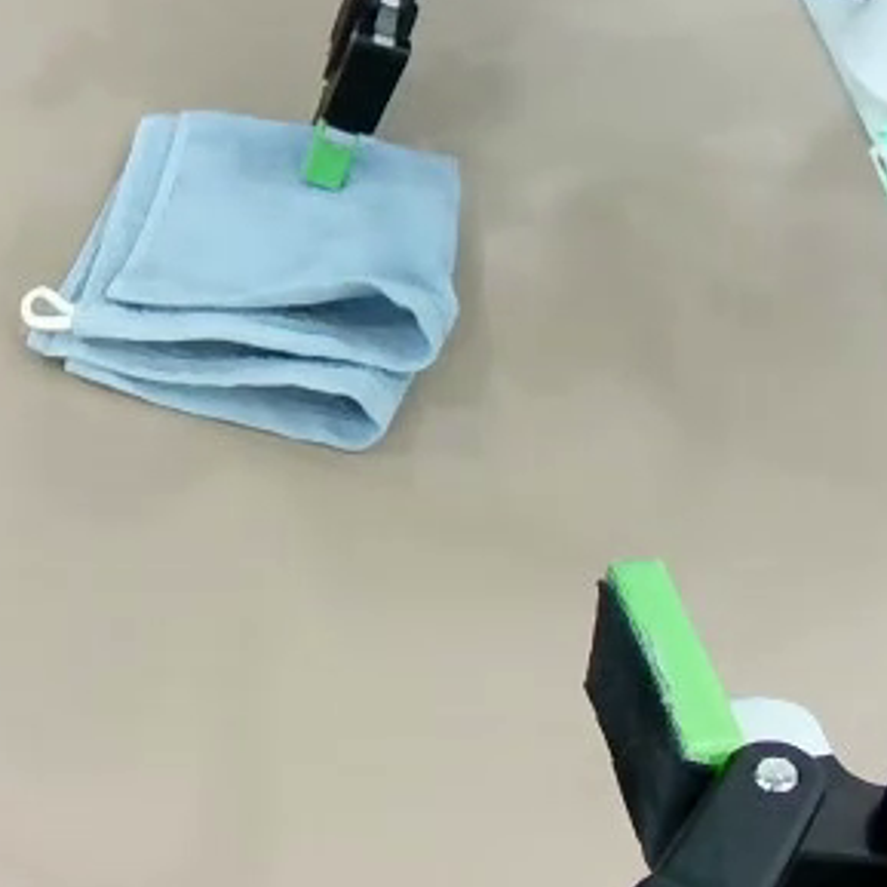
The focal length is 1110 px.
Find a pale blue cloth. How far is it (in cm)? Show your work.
Location: (244, 296)
Endpoints: (92, 230), (456, 318)
Size in the image = √((456 - 92)² + (318 - 230)²) = 374 px
Actual size ≈ 19.1 cm
Depth = focal length · actual size / size in the image = 1110 · 19.1 / 374 = 56.7 cm
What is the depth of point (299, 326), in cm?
53.3
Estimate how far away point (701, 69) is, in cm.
70.8
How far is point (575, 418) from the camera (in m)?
0.521
